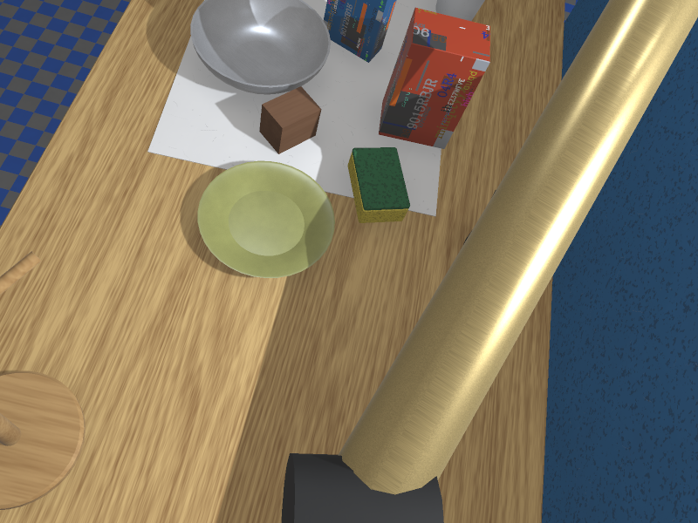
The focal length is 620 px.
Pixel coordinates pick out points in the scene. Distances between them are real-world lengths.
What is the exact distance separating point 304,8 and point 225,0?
0.110m

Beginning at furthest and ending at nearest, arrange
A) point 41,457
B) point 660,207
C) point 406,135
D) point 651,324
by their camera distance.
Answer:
point 406,135 > point 660,207 > point 651,324 > point 41,457

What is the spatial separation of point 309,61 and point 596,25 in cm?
54.0

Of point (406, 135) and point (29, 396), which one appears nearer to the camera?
point (29, 396)

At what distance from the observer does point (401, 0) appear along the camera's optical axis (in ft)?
3.254

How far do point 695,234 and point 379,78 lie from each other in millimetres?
478

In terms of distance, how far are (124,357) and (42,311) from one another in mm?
101

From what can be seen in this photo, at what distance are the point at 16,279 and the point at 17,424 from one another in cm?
24.8

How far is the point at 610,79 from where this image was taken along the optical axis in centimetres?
36.2

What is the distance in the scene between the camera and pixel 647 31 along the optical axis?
14.49 inches

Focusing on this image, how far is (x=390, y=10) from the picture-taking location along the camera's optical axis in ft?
2.815

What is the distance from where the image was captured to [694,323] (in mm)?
586

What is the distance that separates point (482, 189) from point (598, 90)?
48.8 cm

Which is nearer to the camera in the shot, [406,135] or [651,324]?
[651,324]

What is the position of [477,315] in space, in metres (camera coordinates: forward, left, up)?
(0.334, -0.069, -0.029)

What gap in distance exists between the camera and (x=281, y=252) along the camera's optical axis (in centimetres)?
73.9

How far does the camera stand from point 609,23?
38.0cm

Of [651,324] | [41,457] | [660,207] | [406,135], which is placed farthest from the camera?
[406,135]

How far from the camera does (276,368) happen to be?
678 mm

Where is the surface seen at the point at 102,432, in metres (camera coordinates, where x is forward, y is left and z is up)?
(0.615, 0.244, -0.170)

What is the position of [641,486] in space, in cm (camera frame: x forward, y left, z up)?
(59.7, -28.2, -21.7)

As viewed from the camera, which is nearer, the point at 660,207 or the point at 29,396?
the point at 29,396

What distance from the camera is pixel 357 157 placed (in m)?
0.783
